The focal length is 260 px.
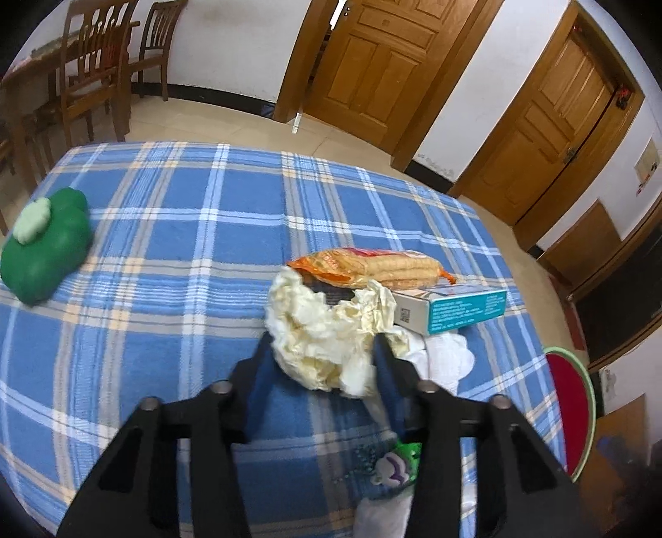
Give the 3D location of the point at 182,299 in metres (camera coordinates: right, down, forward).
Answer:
(-0.083, 0.015, 0.127)

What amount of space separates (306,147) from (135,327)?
151.0 centimetres

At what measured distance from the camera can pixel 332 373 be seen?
108 mm

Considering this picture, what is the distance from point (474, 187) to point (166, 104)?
8.281 feet

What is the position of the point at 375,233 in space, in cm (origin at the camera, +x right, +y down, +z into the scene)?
(4.0, -3.4, 21.4)

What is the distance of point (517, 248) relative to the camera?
67.08 inches

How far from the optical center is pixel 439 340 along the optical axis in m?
0.127

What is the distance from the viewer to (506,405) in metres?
0.061

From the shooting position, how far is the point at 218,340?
12.3 cm

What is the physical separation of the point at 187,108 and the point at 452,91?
178.0cm

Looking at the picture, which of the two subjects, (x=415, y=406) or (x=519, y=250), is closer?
(x=415, y=406)

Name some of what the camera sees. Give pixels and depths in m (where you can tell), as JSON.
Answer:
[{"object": "clear plastic scrap", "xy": [381, 513]}, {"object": "orange snack bag", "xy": [372, 269], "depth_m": 0.141}, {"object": "blue plaid tablecloth", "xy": [186, 248], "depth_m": 0.147}, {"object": "crumpled pale-yellow paper wad", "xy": [327, 331], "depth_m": 0.107}, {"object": "teal box", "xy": [455, 308], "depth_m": 0.129}, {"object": "white tissue", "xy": [447, 360], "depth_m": 0.120}]

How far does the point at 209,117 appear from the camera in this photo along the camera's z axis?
1328 mm

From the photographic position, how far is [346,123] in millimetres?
1668

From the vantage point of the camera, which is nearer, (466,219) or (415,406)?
(415,406)

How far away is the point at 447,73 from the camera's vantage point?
101.8 centimetres

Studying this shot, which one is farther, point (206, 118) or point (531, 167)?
point (531, 167)

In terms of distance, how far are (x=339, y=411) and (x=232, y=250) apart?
0.117m
